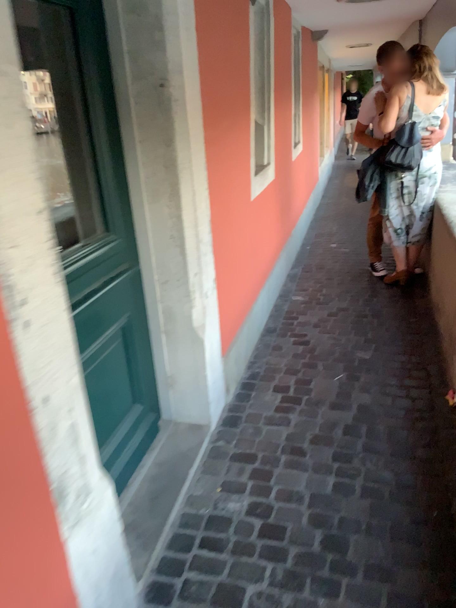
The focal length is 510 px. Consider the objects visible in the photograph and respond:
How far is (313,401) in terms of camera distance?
97.2 inches

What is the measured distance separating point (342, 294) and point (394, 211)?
71 centimetres

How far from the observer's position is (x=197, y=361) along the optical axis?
2.19 metres

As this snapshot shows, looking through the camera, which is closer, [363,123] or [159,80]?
[159,80]

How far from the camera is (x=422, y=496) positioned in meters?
1.84

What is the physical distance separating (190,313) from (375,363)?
3.97 ft

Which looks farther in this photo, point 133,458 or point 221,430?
point 221,430

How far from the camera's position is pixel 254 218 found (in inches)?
120

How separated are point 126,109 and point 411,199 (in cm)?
249

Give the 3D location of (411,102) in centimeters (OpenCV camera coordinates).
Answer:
(127, -135, 351)

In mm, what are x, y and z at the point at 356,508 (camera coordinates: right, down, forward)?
(457, 745, 1794)

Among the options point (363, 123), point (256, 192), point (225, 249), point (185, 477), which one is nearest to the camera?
point (185, 477)

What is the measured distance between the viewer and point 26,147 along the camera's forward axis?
38.1 inches

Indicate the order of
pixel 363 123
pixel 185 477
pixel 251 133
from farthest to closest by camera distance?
pixel 363 123 → pixel 251 133 → pixel 185 477

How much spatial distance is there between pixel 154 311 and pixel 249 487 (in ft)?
2.62

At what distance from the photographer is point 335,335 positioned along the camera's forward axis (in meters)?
3.15

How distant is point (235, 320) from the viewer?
8.63ft

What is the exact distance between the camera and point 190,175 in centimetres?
197

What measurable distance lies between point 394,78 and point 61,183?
295 cm

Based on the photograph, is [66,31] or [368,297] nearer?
[66,31]

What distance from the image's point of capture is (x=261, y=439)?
2215 millimetres

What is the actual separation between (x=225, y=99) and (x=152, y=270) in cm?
90

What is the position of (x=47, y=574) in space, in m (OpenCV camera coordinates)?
(-0.38, 0.59, 1.08)
